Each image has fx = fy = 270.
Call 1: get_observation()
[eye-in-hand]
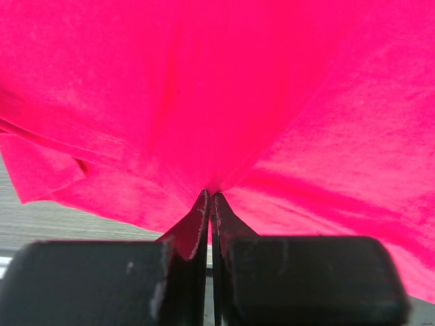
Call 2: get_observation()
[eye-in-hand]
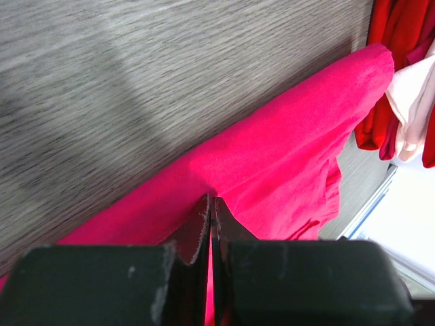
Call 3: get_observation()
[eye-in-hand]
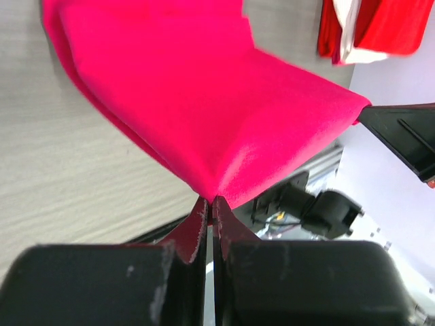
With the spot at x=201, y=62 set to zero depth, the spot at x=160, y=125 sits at -7.2 centimeters.
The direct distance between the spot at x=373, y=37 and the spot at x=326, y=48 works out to 7.5 centimeters.
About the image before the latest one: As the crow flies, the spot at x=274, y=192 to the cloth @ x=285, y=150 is 4.2 centimeters.
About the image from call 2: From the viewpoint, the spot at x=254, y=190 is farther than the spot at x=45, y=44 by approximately 9.7 centimeters.
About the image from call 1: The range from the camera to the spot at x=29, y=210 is 27.0 centimeters.
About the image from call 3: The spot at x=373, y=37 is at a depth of 43.0 centimeters.
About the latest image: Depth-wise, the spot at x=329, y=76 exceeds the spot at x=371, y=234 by 8.7 centimeters.
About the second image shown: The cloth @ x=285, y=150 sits 15.3 centimeters from the camera.
